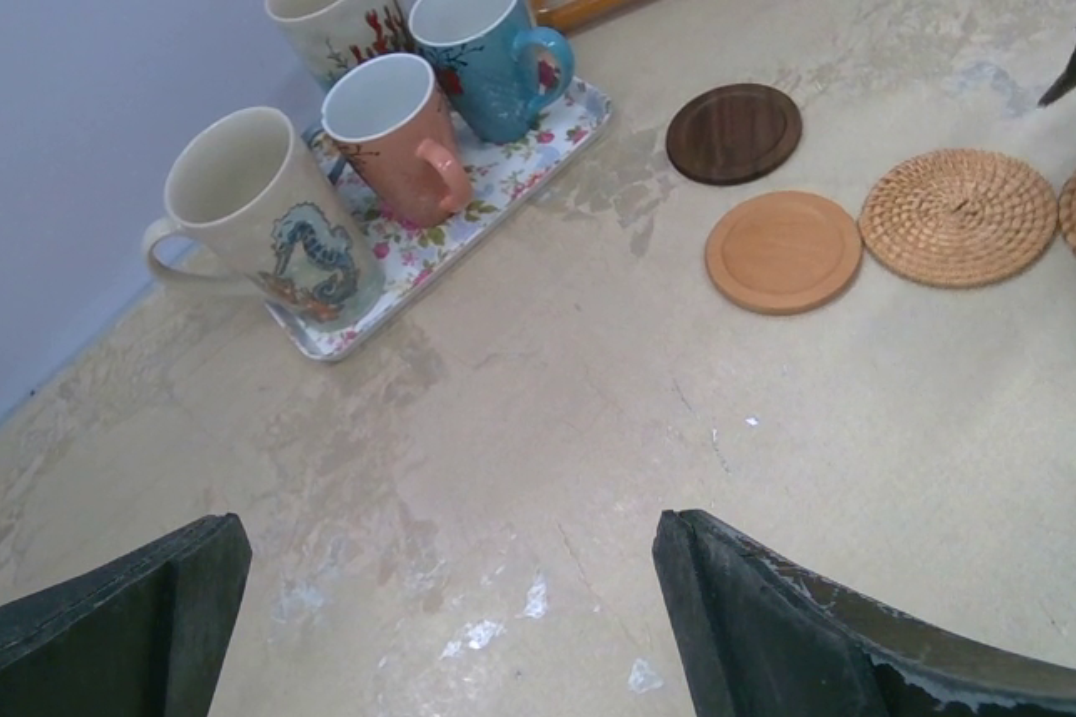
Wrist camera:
Teleop here, how wide is the dark brown coaster at 734,132 so I can set the jaws?
8.9 cm
Teleop here, how wide is the smooth tan coaster at 784,243 so I can set the jaws?
8.9 cm
The cream seahorse cup at 261,233 or the dark brown coaster at 734,132, farther from camera?
the dark brown coaster
From where this photo was taken, how far away is the tray at 513,167?
54.9 cm
Looking at this photo, what's the depth of the woven coaster at 961,208?
41.5 cm
